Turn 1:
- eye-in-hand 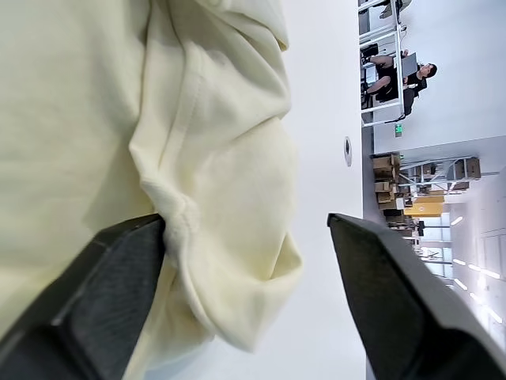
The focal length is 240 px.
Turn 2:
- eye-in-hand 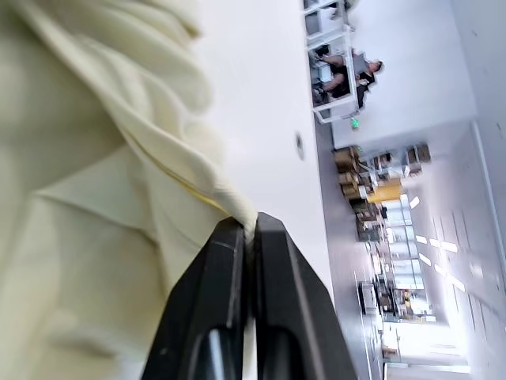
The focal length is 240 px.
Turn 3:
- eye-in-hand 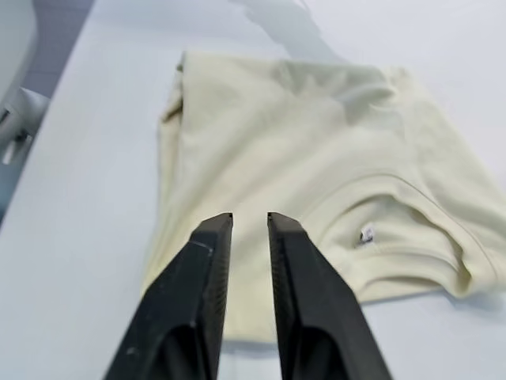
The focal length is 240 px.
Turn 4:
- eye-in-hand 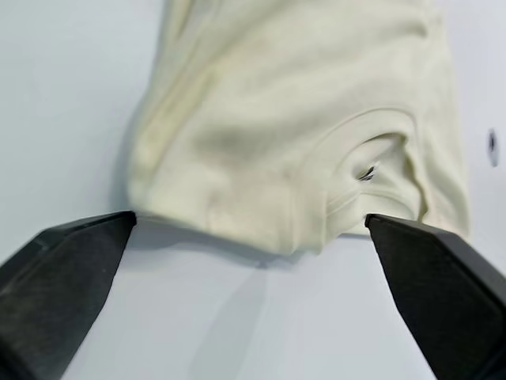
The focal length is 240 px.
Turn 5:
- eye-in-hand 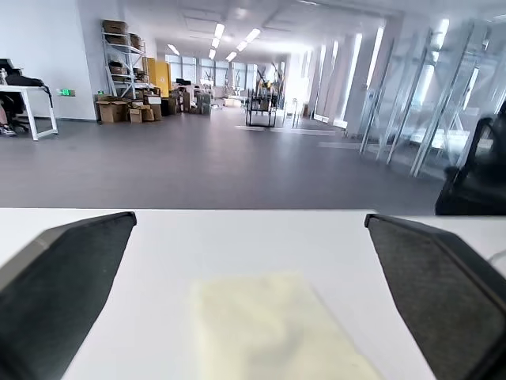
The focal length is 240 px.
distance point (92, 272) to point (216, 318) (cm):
20.8
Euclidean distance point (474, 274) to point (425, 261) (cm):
1.2
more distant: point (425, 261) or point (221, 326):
point (221, 326)
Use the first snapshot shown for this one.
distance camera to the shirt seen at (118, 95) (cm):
9.7
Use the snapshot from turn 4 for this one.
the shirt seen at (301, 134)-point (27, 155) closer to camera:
point (27, 155)
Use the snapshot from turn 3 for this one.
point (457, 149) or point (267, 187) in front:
point (267, 187)
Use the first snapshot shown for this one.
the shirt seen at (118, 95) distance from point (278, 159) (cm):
8.0
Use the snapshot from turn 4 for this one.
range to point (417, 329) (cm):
6.9
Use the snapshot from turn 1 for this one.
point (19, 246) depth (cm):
7.4
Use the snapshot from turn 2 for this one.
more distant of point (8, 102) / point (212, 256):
point (8, 102)
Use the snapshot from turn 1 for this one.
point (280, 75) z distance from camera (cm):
14.1
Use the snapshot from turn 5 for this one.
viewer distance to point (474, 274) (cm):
5.3
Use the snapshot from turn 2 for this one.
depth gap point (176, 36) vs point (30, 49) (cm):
4.1
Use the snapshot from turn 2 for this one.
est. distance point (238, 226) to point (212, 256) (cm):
1.6
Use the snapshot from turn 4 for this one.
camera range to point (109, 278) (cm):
8.0
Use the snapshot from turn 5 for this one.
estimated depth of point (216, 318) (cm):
25.4
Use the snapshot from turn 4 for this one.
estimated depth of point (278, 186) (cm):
10.9
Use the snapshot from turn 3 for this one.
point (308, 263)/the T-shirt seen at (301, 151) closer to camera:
point (308, 263)
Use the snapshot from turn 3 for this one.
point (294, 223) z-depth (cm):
8.3
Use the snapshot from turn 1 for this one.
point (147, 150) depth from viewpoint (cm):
9.6
